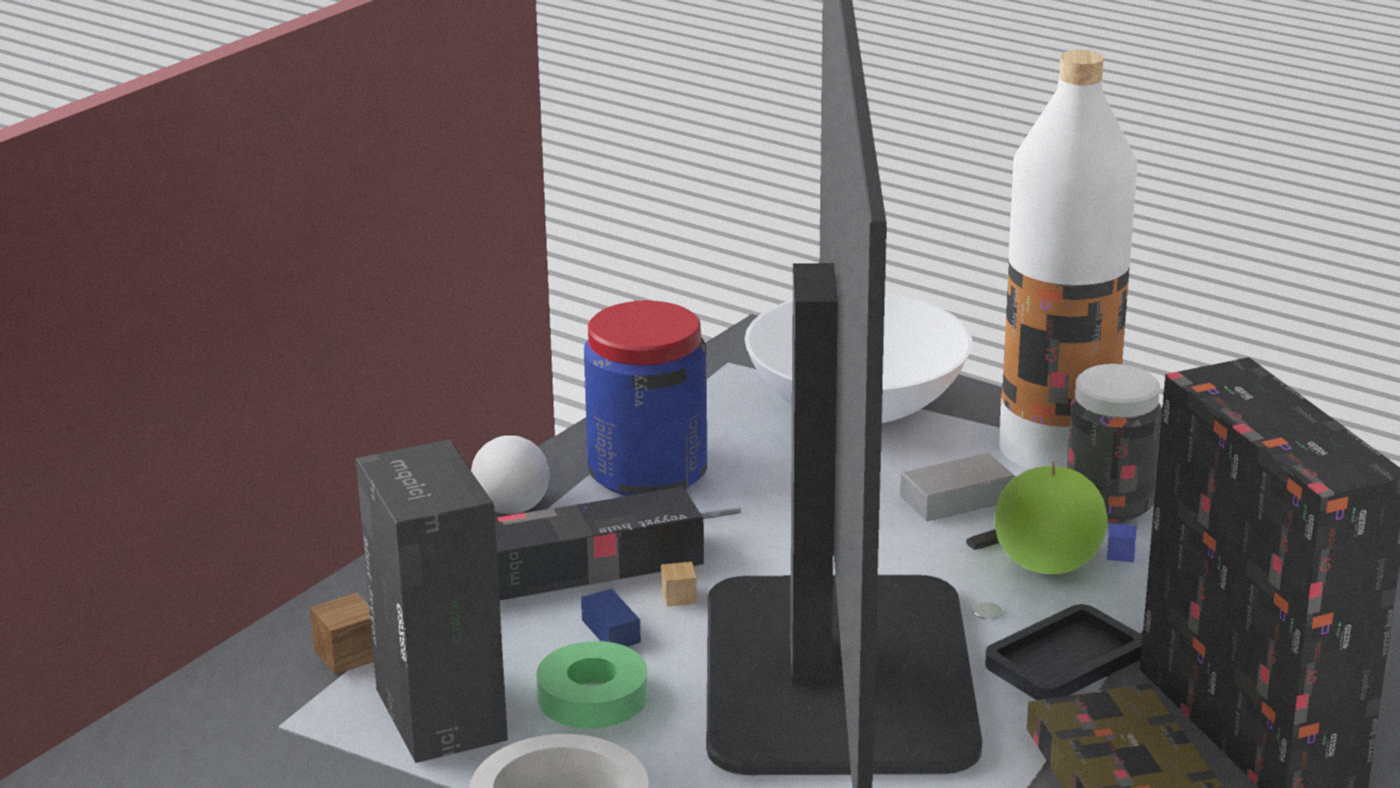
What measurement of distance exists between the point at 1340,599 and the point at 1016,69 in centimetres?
356.0

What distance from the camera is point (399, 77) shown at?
6.427ft

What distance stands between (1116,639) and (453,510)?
464 millimetres

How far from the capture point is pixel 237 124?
5.976ft

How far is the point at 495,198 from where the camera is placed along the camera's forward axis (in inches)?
82.83

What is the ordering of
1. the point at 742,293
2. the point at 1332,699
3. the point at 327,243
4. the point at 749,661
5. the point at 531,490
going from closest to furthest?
1. the point at 1332,699
2. the point at 749,661
3. the point at 531,490
4. the point at 327,243
5. the point at 742,293

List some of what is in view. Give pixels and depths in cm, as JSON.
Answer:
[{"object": "box", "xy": [597, 542], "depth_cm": 165.0}, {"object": "ball", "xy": [512, 473], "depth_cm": 171.7}]

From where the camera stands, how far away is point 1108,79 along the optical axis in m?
4.78

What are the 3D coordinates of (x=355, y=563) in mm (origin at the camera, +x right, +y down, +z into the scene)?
(-242, 119, 1695)

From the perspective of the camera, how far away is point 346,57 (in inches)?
74.85

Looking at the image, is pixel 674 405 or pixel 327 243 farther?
pixel 327 243

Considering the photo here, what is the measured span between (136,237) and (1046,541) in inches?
27.41

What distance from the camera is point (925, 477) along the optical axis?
174.8 centimetres

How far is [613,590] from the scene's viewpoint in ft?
5.32

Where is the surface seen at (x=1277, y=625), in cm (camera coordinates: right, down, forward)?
(33.5, 13.4, 139.6)

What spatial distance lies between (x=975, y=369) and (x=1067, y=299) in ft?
6.29

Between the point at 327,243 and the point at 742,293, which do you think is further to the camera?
the point at 742,293

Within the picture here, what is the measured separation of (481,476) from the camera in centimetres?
172.4
